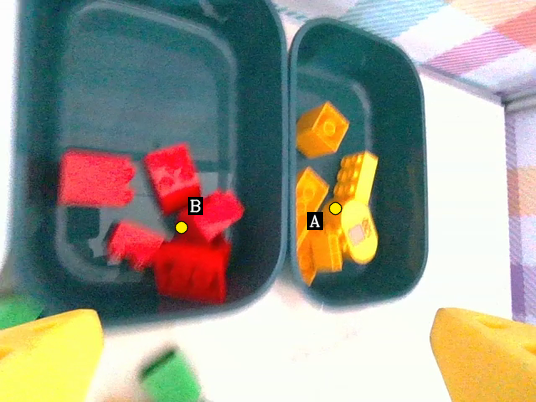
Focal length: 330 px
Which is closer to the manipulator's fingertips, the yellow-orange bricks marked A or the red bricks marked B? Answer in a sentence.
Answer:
The fingertips lie closer to one of the yellow-orange bricks marked A and the red bricks marked B: the red bricks.
